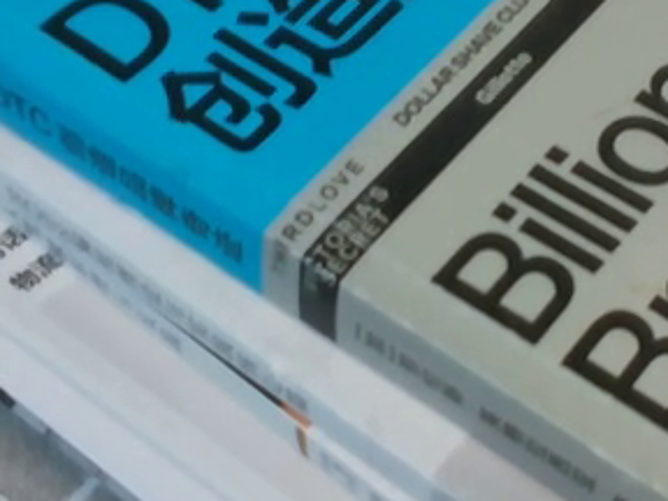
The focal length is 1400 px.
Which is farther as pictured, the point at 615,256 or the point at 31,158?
the point at 31,158

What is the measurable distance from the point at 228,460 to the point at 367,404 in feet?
0.122

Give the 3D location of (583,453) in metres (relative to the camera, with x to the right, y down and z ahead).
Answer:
(0.041, 0.034, 0.228)

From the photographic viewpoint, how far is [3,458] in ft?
1.088

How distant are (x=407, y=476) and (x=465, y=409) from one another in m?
0.019

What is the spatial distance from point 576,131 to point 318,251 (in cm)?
5.5

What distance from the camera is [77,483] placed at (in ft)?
1.072

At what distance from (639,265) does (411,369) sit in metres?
0.044

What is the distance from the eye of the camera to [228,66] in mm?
275

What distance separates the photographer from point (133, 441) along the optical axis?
28.3cm

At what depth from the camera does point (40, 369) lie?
29.3 cm

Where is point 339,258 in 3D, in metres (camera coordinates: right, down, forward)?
(0.001, 0.001, 0.249)

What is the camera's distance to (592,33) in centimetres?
27.8

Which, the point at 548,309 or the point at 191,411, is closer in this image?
the point at 548,309

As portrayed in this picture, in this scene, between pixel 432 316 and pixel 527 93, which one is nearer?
pixel 432 316

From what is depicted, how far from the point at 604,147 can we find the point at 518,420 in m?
0.058

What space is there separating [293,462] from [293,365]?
0.024m

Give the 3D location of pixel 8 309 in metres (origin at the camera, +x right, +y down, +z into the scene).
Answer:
(-0.067, 0.013, 0.301)

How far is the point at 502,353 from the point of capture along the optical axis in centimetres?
23.6

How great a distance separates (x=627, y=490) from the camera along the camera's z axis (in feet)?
0.742

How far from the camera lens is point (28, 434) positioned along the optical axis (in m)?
0.335
